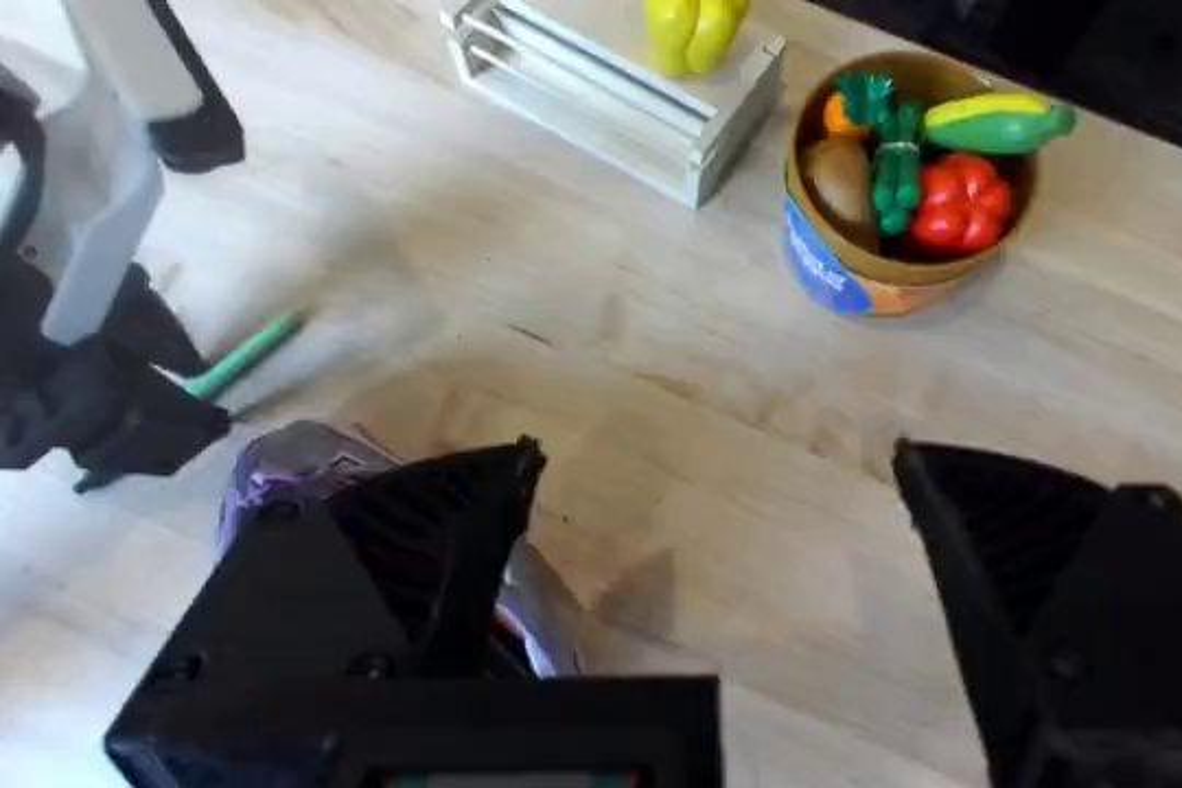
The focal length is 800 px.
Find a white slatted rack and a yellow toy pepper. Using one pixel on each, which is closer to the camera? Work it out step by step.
White slatted rack: pixel (613, 93), depth ≈ 50.2 cm
Yellow toy pepper: pixel (697, 31), depth ≈ 45.0 cm
Compare the depths: 45.0 < 50.2
Closer to the camera: yellow toy pepper
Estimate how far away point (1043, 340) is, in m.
0.51
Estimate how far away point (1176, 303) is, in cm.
52.2
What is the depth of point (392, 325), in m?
0.48
